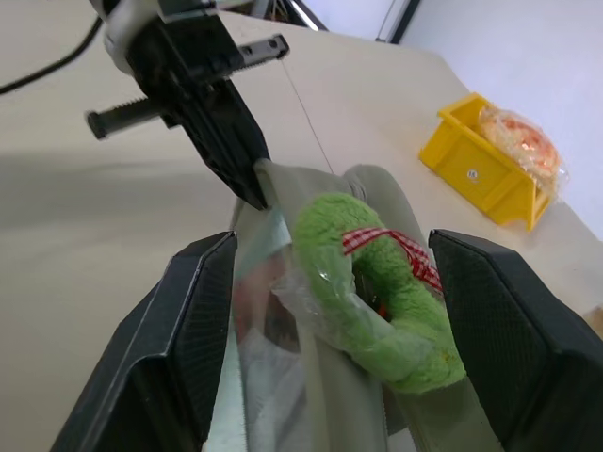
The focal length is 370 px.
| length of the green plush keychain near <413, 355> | 7.5 centimetres |
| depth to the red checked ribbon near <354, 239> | 13.6 centimetres |
